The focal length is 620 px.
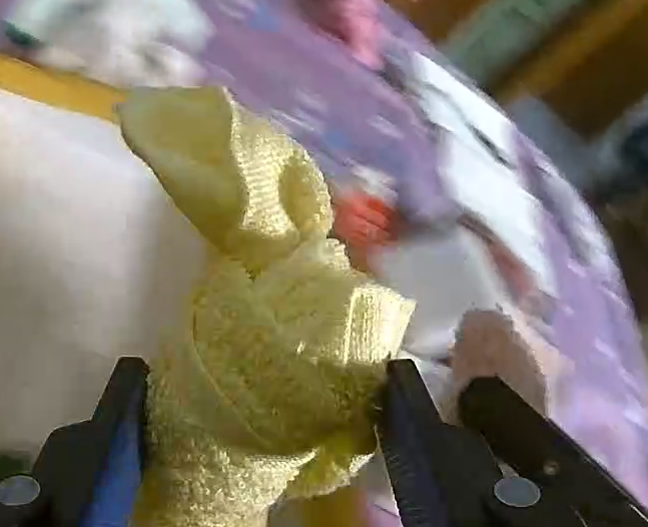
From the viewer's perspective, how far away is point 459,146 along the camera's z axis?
711 mm

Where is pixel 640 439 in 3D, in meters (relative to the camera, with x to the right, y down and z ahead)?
(0.387, 0.215, 0.661)

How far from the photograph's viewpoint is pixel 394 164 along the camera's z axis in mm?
559

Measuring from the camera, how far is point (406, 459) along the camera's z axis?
9.9cm

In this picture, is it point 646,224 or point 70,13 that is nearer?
point 70,13

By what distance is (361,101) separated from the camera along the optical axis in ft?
1.93

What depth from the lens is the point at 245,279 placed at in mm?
113

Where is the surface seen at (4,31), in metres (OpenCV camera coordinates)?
(-0.182, -0.133, 0.303)

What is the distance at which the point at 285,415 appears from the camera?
10.6cm

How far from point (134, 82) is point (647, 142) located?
330.7cm

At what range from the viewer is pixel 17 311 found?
238 mm

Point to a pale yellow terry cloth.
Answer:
(261,336)

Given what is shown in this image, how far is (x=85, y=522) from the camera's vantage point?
7.2 centimetres

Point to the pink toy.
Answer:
[502,351]

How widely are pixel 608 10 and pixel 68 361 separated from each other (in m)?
1.48

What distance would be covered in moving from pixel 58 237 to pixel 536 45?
1476 mm

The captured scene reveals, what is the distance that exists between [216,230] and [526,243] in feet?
2.09

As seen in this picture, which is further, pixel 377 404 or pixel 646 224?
pixel 646 224

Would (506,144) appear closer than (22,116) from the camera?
No
